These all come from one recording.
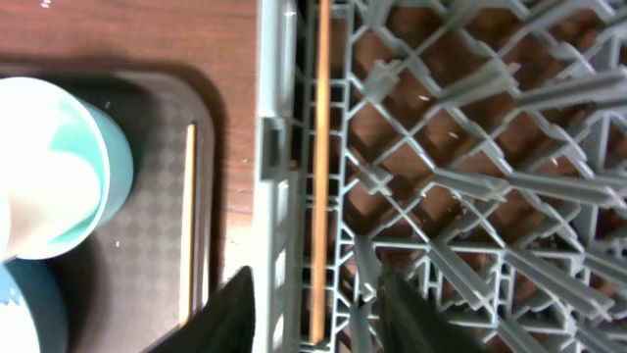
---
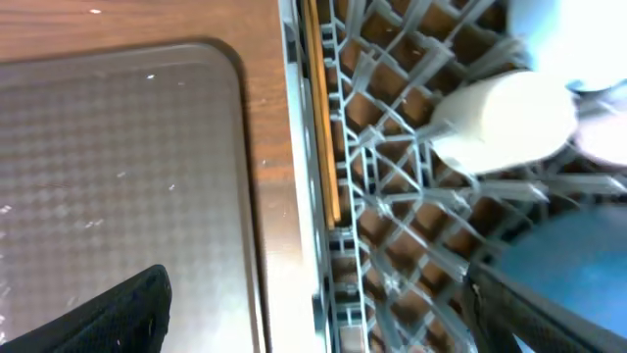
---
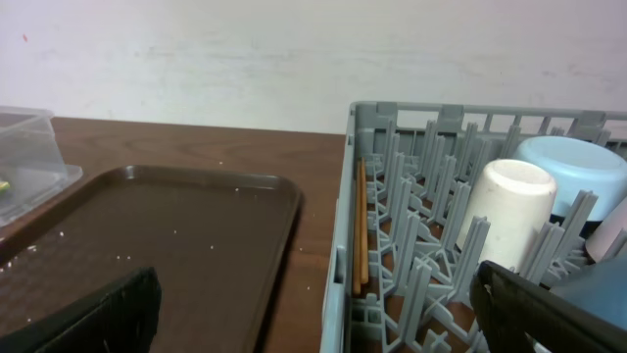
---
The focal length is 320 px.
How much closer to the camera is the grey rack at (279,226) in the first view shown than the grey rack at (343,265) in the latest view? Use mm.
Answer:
36 mm
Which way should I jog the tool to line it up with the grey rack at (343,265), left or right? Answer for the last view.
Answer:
right
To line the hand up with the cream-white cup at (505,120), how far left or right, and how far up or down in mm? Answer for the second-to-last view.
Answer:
126 mm to the right, then 18 mm up
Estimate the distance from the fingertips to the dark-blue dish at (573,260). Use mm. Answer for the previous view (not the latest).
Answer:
212 mm
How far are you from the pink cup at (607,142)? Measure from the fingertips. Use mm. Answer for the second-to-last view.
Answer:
297 mm
